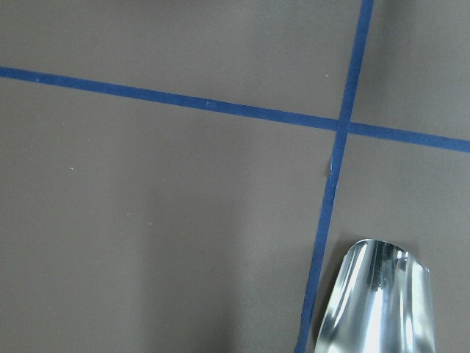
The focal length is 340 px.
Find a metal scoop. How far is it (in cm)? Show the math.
Position in the image: (378, 301)
Endpoints: (330, 296), (431, 296)
Size in pixels = 431 − 330 = 101 px
Actual size ≈ 9.0 cm
Depth = focal length × actual size / size in pixels = 340 × 9.0 / 101 = 30.3 cm
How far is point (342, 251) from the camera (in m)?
0.31
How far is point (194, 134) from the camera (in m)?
0.31
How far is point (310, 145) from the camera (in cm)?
30.4
